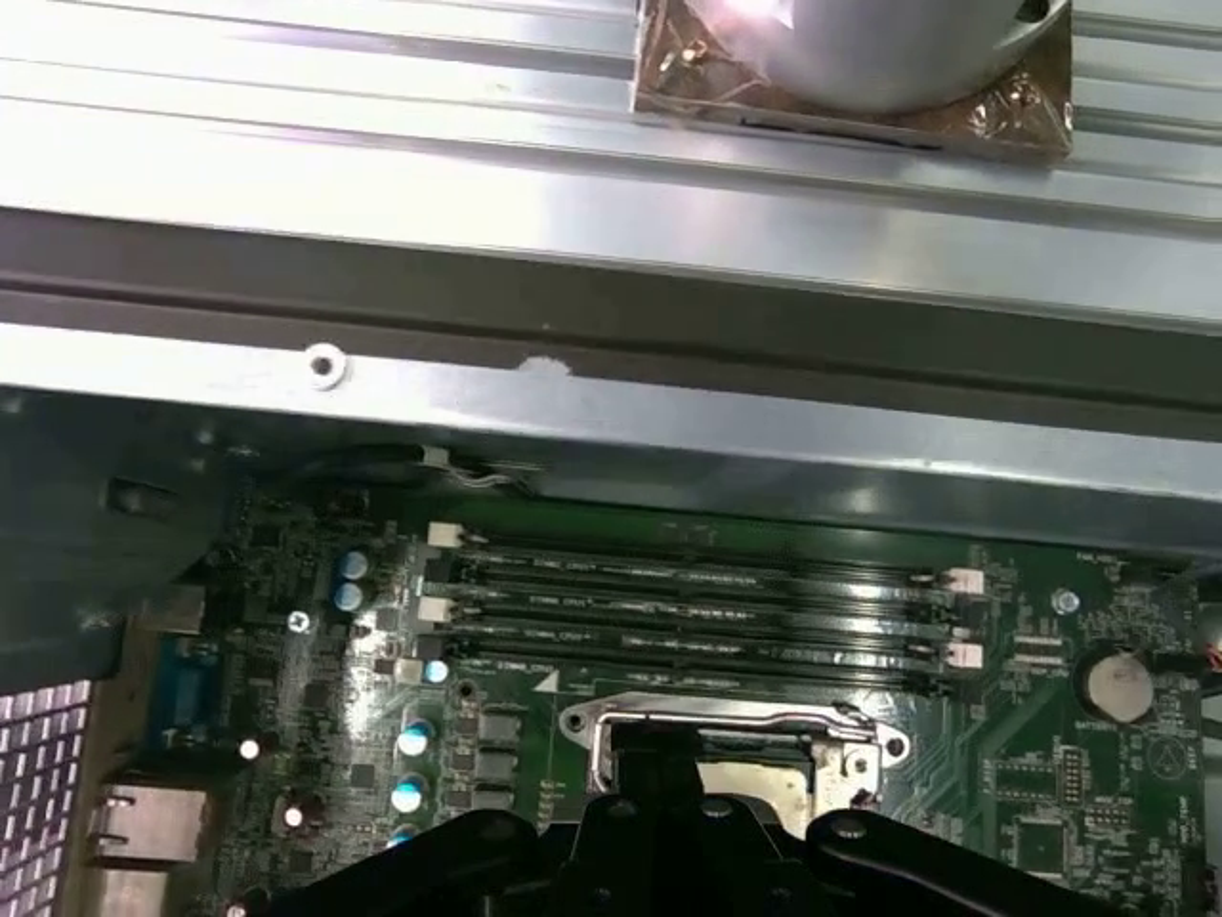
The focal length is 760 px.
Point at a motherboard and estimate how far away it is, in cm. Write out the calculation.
Position in the image: (413, 660)
Endpoints: (155, 702), (1198, 702)
Size in the image = 1198 - 155 = 1043 px
Real size ~ 30.8 cm
Depth = focal length * real size / size in the image = 760 * 30.8 / 1043 = 22.4 cm
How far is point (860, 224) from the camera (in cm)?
26.9
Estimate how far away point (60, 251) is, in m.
0.08
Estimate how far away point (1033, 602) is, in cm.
23.3
